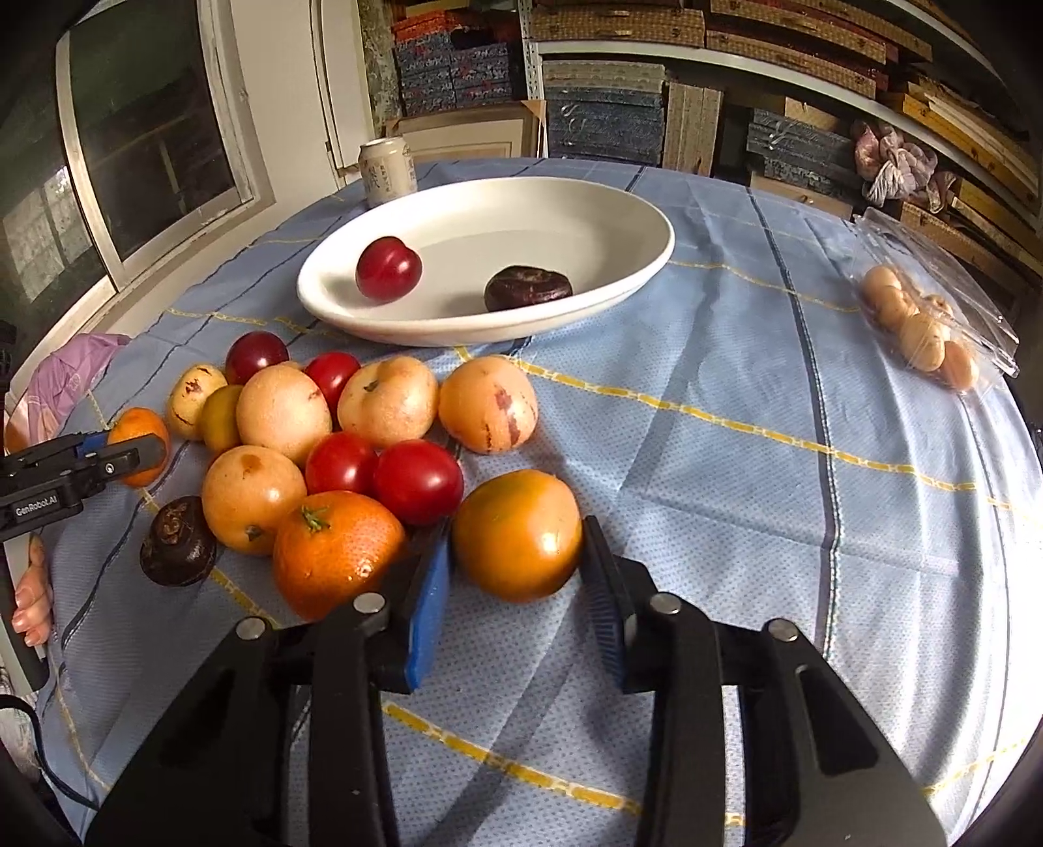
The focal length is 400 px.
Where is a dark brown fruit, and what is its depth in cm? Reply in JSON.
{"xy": [519, 287], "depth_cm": 18.7}
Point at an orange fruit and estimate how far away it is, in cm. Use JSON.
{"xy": [334, 545], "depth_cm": 9.9}
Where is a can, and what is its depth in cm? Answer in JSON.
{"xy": [385, 160], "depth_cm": 36.6}
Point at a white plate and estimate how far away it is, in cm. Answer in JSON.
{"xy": [595, 233], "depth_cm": 28.2}
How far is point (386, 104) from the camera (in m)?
1.16
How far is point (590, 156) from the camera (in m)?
1.10
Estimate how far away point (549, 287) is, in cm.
18.5
